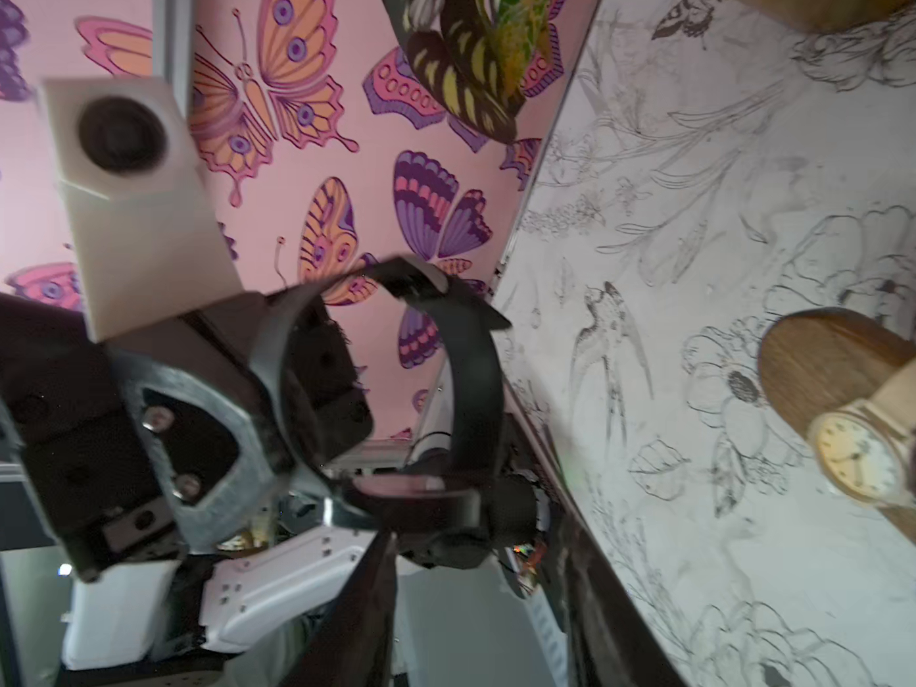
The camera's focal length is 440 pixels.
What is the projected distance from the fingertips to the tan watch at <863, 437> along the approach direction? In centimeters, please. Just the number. 5.8
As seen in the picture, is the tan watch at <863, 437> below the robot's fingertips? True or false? false
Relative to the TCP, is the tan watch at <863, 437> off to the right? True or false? true
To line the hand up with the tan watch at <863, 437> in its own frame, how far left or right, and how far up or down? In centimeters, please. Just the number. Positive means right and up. 13.5, -2.2
